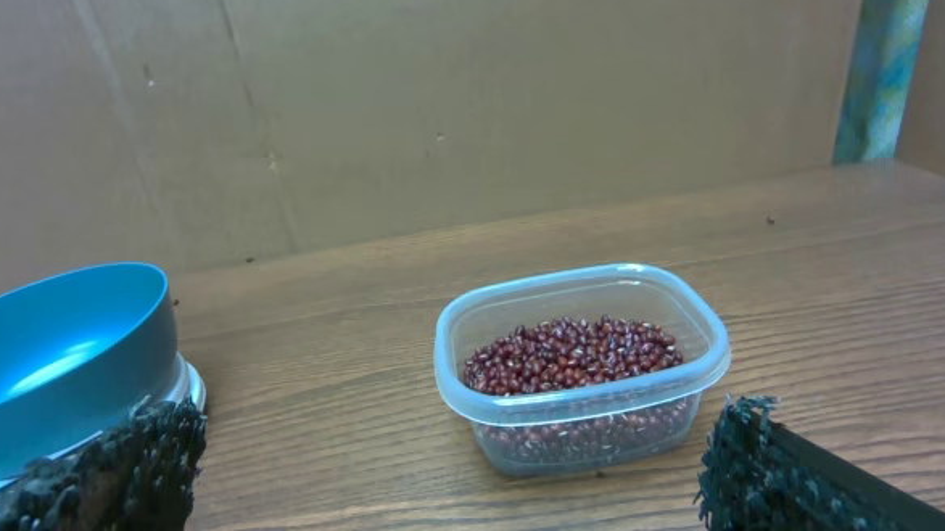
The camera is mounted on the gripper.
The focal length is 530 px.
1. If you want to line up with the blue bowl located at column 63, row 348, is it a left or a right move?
left
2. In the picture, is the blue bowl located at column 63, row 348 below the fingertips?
nope
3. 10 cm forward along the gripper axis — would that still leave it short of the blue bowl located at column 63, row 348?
yep
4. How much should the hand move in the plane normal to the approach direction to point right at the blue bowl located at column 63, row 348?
30.8 cm to the left, 17.1 cm down
